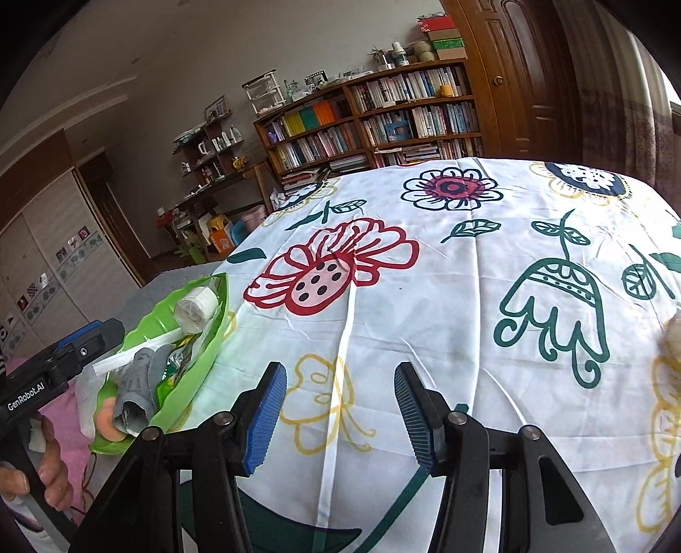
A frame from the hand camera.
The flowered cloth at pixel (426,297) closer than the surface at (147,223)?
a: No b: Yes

b

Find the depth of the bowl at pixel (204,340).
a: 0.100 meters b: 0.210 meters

b

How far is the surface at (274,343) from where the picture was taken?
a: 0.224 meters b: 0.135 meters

a

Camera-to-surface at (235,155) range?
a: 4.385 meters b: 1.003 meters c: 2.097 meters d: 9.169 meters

c

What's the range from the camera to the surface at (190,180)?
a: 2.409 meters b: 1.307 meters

a

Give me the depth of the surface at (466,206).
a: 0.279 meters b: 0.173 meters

a

